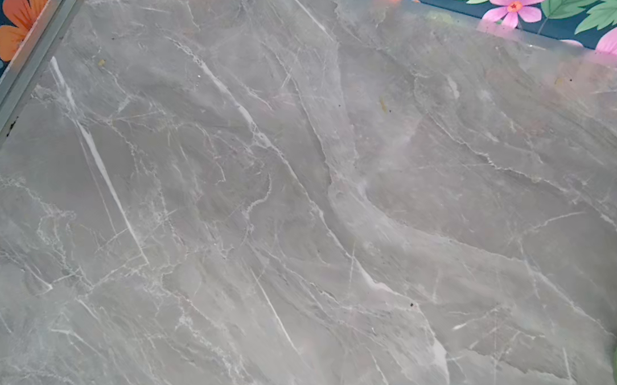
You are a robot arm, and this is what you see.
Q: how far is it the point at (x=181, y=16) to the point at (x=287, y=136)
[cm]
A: 16.1 cm.
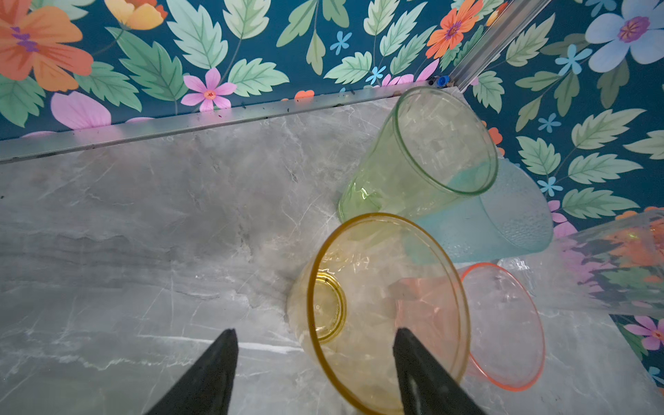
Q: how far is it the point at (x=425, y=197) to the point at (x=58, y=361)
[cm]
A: 28.7 cm.
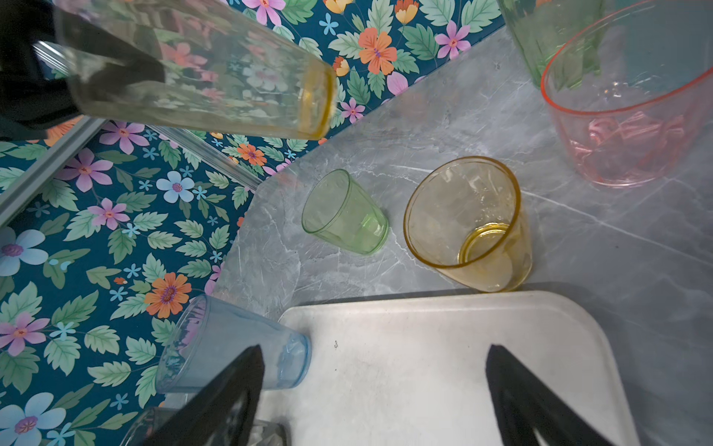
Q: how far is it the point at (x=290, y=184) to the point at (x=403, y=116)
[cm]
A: 34.2 cm.
